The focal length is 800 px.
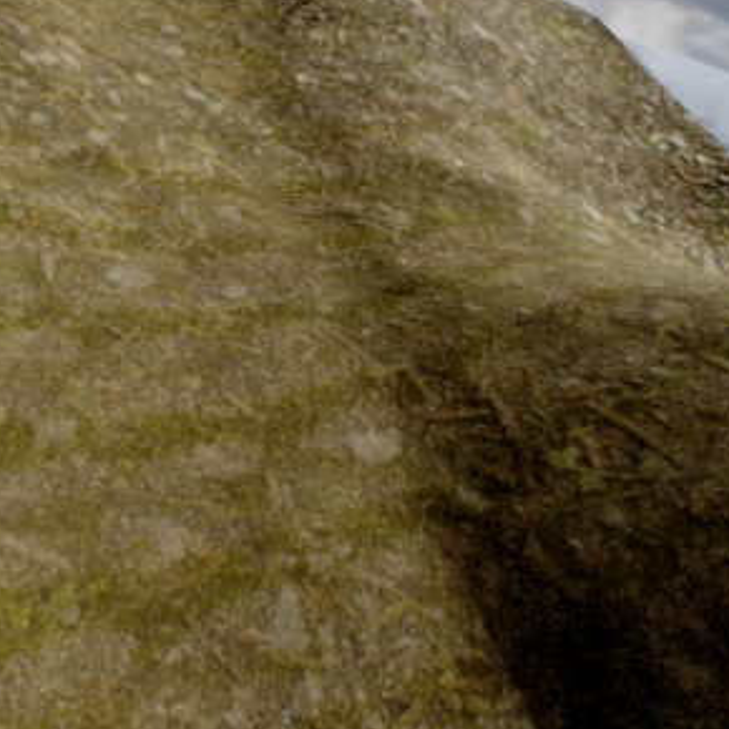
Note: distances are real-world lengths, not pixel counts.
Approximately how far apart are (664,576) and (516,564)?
8.12ft

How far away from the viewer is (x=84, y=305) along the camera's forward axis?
1754 cm

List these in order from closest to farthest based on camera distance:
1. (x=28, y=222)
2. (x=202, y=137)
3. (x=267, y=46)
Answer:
(x=28, y=222)
(x=202, y=137)
(x=267, y=46)

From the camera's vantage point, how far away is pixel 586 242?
25587mm

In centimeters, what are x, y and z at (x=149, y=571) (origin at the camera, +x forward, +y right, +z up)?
(1425, -356, -324)

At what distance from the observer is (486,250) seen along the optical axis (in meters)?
23.1

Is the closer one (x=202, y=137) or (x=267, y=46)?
(x=202, y=137)

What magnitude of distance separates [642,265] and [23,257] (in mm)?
16443

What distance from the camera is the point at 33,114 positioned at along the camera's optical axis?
821 inches

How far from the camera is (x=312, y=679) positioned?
13889mm

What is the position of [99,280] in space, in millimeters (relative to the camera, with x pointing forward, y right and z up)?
(18289, -6049, 2042)

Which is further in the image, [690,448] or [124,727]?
[690,448]

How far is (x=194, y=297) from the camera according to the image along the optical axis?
19.3 meters

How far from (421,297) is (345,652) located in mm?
9206

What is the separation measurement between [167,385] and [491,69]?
2720cm

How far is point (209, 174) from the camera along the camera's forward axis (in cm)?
2352

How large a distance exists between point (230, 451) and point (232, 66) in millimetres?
18487

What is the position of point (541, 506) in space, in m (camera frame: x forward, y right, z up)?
(15.80, 3.30, -2.45)

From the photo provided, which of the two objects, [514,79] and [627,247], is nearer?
[627,247]

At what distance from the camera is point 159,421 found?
16.3m

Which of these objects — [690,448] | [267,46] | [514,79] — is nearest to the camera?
[690,448]

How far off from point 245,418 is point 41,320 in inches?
183

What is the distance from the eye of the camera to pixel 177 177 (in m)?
22.6
